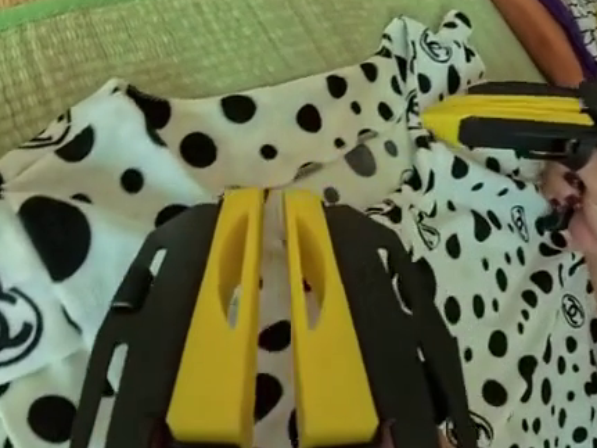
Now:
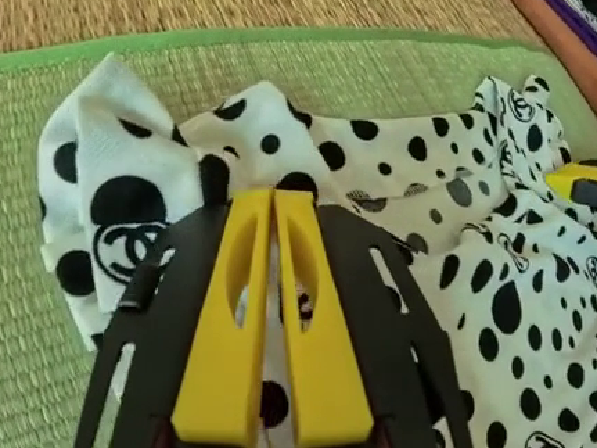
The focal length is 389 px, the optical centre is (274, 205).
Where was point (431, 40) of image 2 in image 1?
out of view
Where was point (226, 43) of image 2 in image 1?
[61, 14]
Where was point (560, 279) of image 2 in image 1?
[480, 238]
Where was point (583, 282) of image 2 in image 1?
[508, 235]
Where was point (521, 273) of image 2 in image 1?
[434, 242]
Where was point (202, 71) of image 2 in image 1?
[30, 55]
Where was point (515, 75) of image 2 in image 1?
[432, 10]
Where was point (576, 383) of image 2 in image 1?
[500, 352]
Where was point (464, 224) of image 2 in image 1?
[367, 197]
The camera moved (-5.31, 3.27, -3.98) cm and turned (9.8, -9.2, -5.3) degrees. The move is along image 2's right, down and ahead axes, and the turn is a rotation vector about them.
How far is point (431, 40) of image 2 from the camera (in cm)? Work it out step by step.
In image 1: out of view, so can't triangulate
Depth ≈ 42.5 cm
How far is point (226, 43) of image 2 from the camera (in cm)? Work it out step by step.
In image 1: (61, 14)
Lens distortion: too large to triangulate
Depth ≈ 29.0 cm
